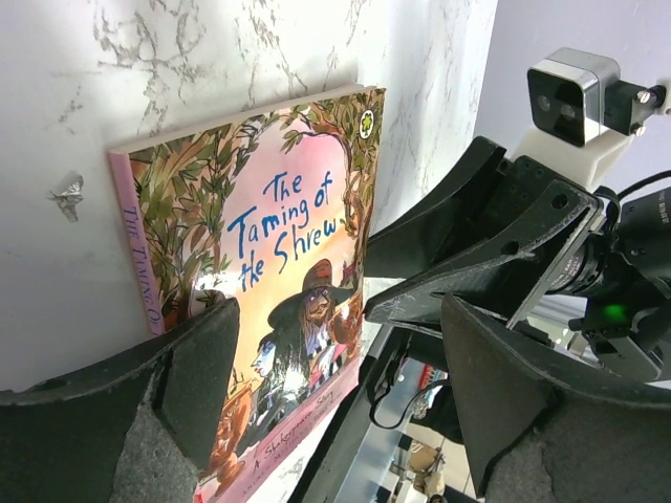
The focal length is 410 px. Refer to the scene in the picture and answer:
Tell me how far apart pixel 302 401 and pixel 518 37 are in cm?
50.2

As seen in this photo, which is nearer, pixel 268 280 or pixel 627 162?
pixel 268 280

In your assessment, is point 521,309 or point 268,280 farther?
point 521,309

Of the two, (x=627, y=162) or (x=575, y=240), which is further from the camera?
(x=627, y=162)

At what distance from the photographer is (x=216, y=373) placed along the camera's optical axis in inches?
4.83

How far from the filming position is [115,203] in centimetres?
10.1

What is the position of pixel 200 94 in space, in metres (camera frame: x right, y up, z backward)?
(-0.039, 0.044, -0.114)

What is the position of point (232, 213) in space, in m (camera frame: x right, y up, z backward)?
(-0.036, 0.013, -0.135)

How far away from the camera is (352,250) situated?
0.709ft

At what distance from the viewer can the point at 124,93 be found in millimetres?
94

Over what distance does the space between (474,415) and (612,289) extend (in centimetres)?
23.2

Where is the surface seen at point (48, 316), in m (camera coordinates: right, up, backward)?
(-0.068, -0.015, -0.095)

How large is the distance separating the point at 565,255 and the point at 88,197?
0.689ft

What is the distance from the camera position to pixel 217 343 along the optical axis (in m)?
0.124

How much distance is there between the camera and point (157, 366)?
0.280 feet

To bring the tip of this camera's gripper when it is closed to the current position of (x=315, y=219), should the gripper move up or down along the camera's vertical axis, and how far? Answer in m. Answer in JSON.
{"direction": "up", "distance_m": 0.033}

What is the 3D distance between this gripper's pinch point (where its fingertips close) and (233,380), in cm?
5.9

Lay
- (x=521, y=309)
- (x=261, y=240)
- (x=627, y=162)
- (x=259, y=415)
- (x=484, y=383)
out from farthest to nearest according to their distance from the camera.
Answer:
(x=627, y=162), (x=521, y=309), (x=259, y=415), (x=261, y=240), (x=484, y=383)

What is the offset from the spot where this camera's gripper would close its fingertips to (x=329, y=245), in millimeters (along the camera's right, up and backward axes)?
(-4, 22, -47)

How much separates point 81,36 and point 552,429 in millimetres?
116

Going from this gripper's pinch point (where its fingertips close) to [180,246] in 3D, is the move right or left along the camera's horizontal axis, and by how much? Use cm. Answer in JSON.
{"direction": "left", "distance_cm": 4.5}

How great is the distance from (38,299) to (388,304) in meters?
0.150

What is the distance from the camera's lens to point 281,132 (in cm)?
14.3

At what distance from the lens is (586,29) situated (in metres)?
0.464

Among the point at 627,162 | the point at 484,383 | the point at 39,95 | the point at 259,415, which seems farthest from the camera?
the point at 627,162

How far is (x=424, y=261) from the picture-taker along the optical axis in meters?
0.268

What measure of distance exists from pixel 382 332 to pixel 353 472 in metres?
0.200
